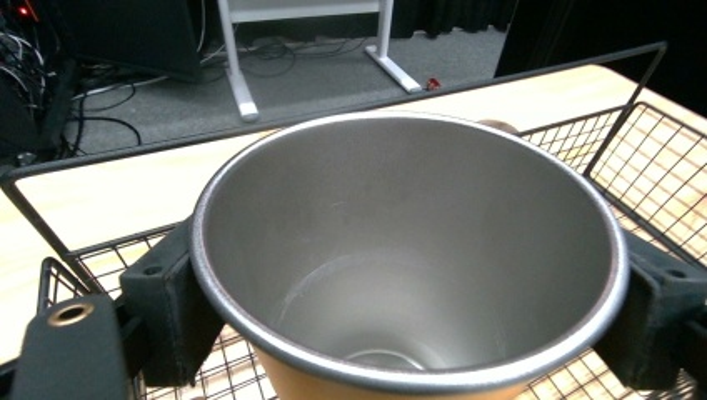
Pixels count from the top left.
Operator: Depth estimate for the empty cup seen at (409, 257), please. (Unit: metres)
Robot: 0.127 m
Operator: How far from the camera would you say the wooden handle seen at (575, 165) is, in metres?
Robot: I don't see a wooden handle.
